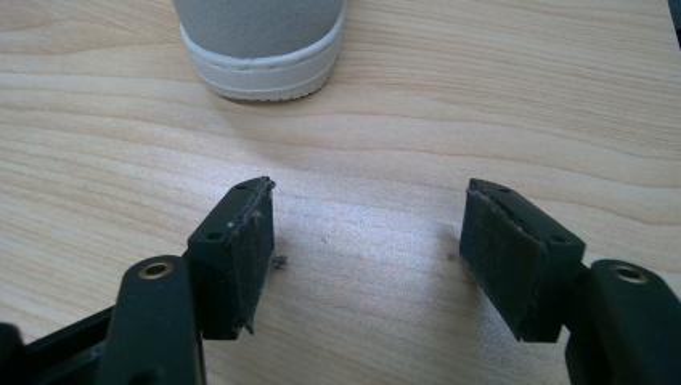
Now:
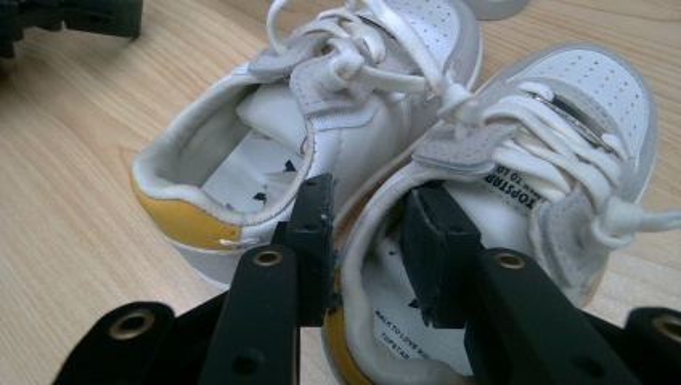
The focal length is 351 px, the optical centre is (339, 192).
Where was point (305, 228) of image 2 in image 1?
on the gripper
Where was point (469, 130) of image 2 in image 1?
out of view
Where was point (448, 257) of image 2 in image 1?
on the gripper
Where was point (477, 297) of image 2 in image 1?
on the gripper
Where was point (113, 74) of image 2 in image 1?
out of view
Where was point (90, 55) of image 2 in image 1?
out of view
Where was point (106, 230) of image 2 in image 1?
out of view
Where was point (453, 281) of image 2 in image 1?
on the gripper
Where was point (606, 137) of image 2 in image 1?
out of view
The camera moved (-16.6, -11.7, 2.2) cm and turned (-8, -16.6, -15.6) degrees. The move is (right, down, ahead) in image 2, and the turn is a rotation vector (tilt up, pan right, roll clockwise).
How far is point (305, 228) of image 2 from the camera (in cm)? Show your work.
In image 1: it moves with the camera, so can't triangulate
Estimated depth ≈ 7.2 cm
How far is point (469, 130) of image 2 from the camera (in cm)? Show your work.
In image 1: out of view, so can't triangulate
Estimated depth ≈ 8.7 cm
